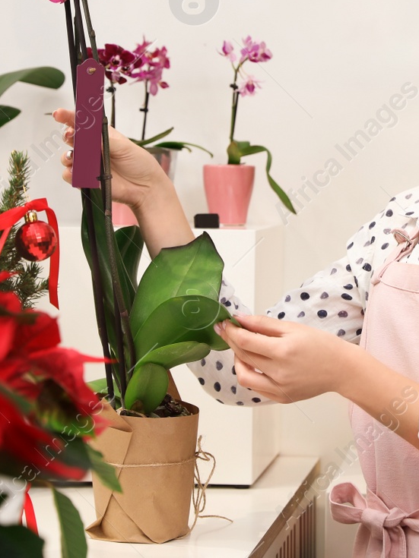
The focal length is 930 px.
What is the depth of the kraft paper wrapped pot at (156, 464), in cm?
99.9
